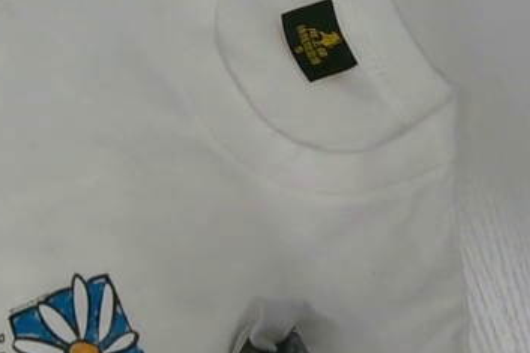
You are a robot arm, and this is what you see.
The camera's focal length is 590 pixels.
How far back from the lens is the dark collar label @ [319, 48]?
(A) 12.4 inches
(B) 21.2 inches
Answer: (A)
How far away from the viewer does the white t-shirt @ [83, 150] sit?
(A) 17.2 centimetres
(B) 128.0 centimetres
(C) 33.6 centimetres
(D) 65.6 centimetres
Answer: (C)
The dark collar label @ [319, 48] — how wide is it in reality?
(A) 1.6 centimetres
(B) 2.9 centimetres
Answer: (B)
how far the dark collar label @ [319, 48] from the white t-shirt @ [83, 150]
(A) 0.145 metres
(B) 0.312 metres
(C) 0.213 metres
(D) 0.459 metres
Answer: (A)
